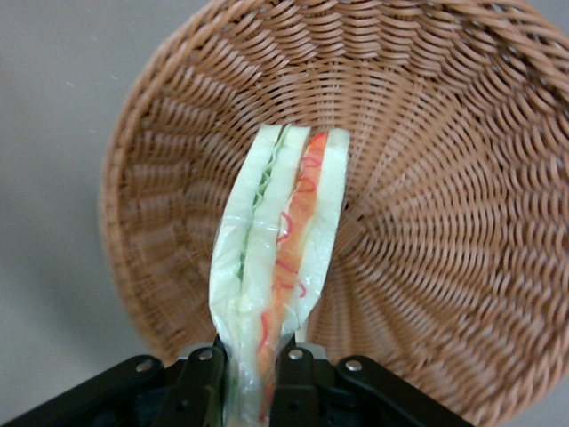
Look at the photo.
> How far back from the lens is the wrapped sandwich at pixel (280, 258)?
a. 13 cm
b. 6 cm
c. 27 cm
a
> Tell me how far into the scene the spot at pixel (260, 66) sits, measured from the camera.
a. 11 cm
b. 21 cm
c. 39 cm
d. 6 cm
b
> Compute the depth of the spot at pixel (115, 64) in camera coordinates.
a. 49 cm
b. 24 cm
b
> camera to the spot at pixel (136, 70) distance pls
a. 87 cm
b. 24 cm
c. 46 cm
b
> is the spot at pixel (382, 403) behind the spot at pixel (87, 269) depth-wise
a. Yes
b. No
b
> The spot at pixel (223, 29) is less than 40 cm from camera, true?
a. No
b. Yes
b
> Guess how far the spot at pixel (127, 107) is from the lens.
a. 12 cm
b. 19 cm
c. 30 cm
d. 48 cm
b
